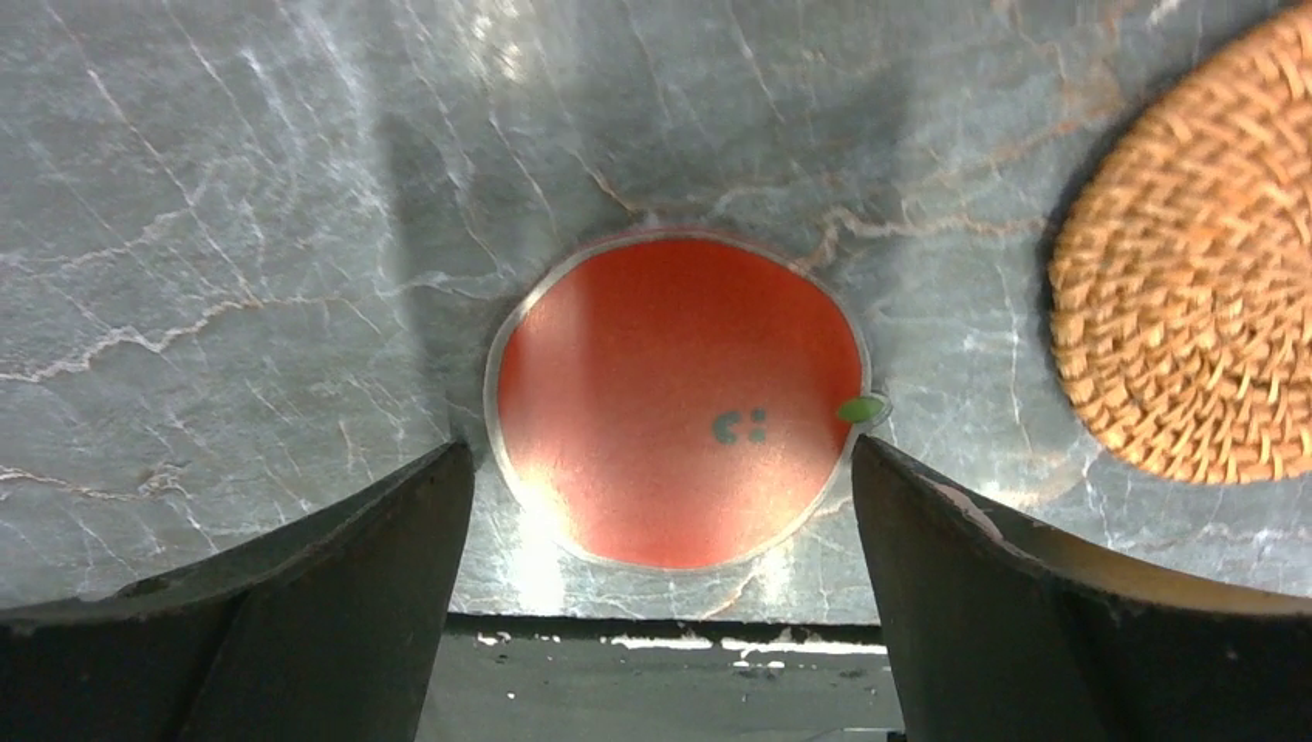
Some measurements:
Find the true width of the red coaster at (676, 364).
8.0 centimeters
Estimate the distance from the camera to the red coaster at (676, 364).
13.7 centimeters
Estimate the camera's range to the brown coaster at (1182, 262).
12.2 centimeters
